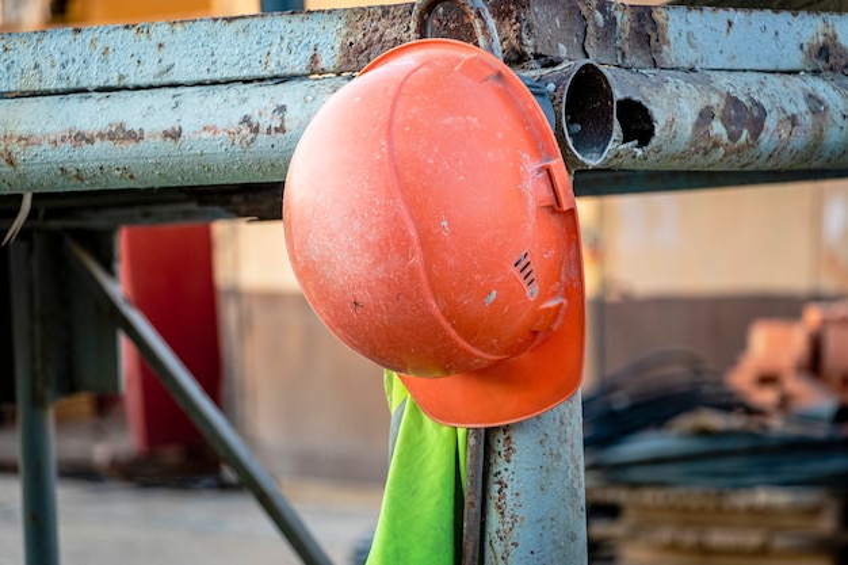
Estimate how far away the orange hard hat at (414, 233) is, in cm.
208.7
